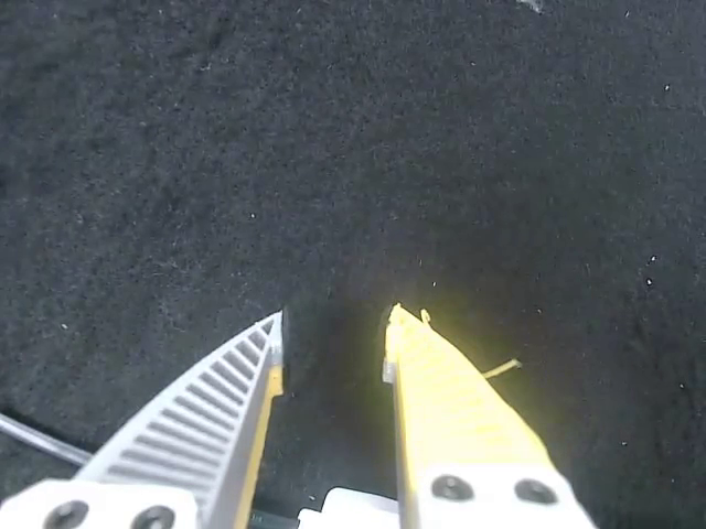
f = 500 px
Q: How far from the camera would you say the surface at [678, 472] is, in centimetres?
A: Maybe 19.5 cm.
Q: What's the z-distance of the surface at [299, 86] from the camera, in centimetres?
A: The surface at [299, 86] sits about 18.0 cm away.
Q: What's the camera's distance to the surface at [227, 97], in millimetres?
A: Estimated at 173 mm.
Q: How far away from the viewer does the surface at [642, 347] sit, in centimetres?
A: The surface at [642, 347] sits about 19.9 cm away.
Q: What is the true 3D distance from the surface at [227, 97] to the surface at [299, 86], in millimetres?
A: 26 mm or so.
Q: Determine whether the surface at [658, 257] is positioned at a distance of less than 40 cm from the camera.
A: yes
